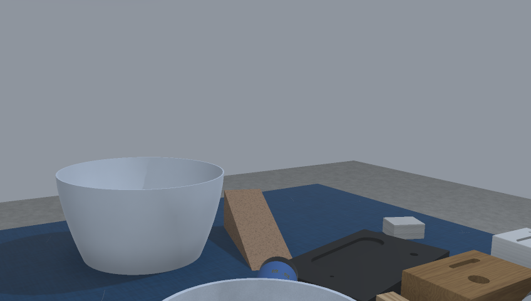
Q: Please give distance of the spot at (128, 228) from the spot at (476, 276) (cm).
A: Roughly 39 cm.
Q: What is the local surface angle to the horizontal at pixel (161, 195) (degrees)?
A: Roughly 85 deg.
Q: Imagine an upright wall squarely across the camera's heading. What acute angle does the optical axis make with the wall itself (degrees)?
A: Roughly 81 deg.
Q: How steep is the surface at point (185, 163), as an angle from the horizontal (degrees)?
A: Roughly 85 deg.
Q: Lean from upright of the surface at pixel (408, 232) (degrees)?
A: Roughly 0 deg.
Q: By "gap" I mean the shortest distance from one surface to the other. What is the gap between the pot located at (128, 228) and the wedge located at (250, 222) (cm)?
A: Roughly 4 cm.
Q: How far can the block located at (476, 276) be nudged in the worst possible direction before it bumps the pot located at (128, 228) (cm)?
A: Roughly 24 cm.
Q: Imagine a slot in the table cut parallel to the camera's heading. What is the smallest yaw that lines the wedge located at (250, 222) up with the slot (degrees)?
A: Roughly 16 deg.
